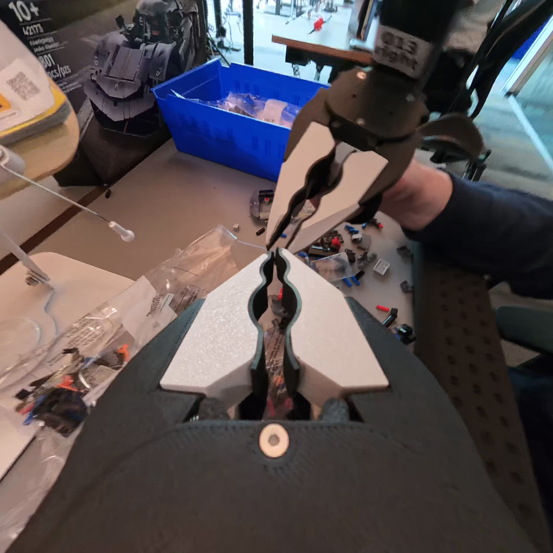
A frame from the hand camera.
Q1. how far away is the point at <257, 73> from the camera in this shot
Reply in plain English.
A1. The estimated depth of the point at <257, 73> from the camera is 48.6 centimetres.

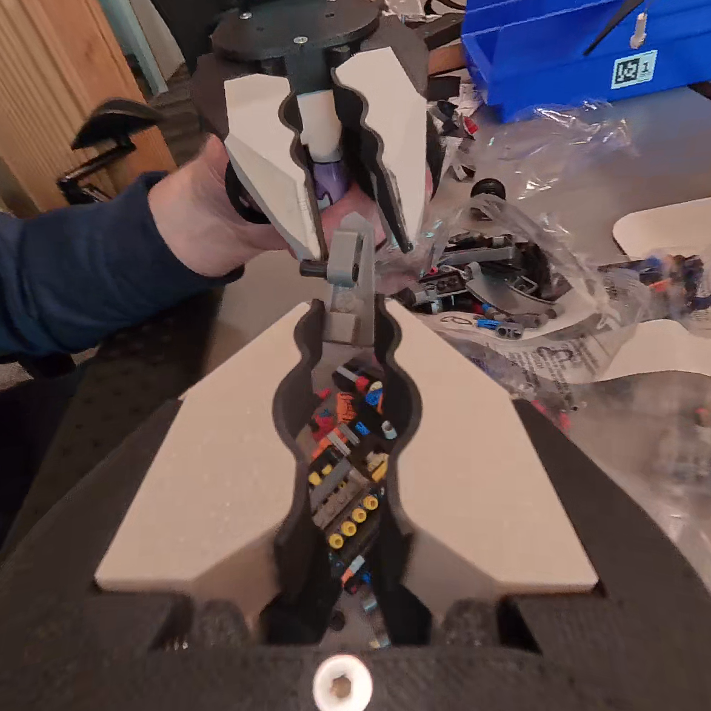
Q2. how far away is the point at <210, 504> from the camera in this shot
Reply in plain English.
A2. The estimated depth of the point at <210, 504> from the camera is 7.3 centimetres.

